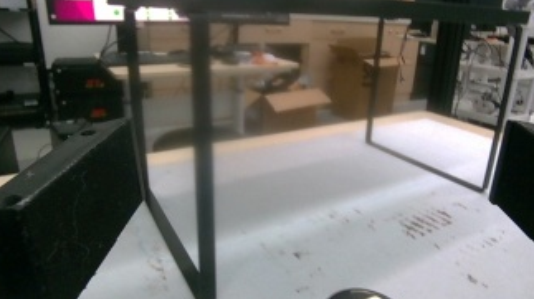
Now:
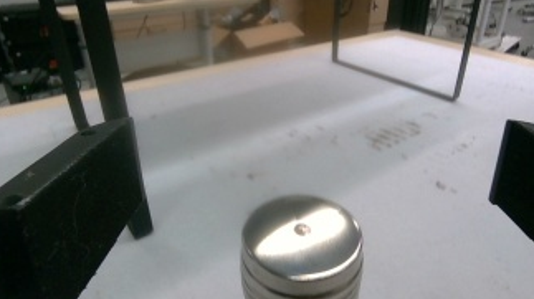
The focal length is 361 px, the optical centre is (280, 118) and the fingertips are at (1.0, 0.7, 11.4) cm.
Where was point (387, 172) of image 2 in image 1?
[422, 261]
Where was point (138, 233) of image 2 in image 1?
out of view
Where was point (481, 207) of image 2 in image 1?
out of view
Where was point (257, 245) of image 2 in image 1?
out of view
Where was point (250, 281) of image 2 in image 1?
out of view
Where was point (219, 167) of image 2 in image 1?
[268, 243]
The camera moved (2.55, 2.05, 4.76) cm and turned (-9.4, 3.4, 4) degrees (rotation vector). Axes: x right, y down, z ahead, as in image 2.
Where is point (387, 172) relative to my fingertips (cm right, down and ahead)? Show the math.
In image 1: (422, 261)
Lens distortion: small, but there's too little parallax to triangulate reliably
Depth ≈ 28.6 cm
Right of the camera = (x - centre x) * depth / focal length = (387 - 280) * 28.6 / 361 = 8.5 cm
Down from the camera = (y - centre y) * depth / focal length = (172 - 118) * 28.6 / 361 = 4.3 cm
From the fingertips = (right, down, depth) - fingertips = (8.5, 4.3, 28.6) - (1.0, 0.7, 11.4) = (7.5, 3.6, 17.2) cm
Between the fingers? no
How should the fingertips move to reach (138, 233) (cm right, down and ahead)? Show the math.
In image 1: out of view, so can't triangulate
Depth ≈ 22.0 cm
Right of the camera = (x - centre x) * depth / focal length = (138 - 280) * 22.0 / 361 = -8.7 cm
Down from the camera = (y - centre y) * depth / focal length = (233 - 118) * 22.0 / 361 = 7.0 cm
From the fingertips = (right, down, depth) - fingertips = (-8.7, 7.0, 22.0) - (1.0, 0.7, 11.4) = (-9.7, 6.3, 10.6) cm
Between the fingers? no
